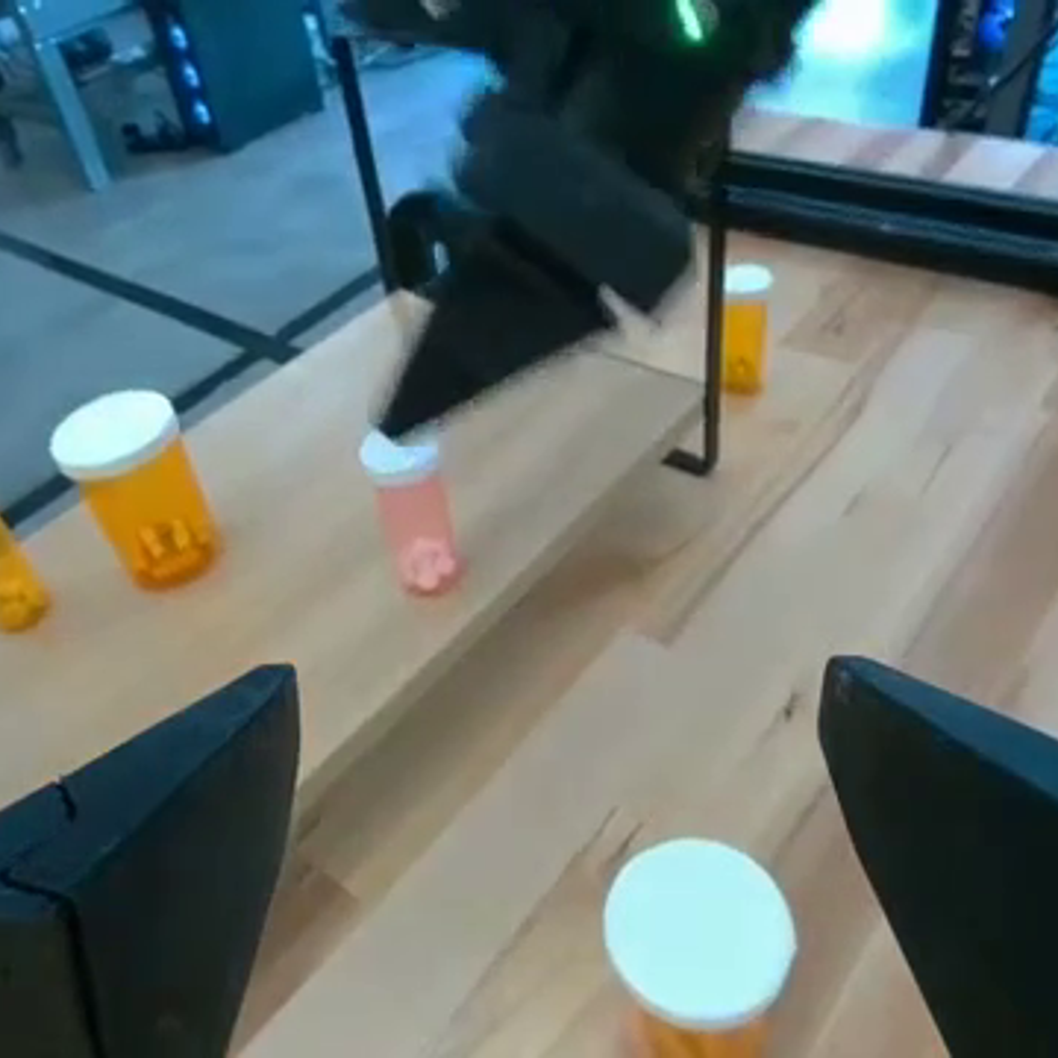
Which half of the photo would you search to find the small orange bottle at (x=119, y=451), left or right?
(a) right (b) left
b

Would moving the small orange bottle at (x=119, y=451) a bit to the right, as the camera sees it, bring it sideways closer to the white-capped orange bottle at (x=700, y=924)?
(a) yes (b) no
a

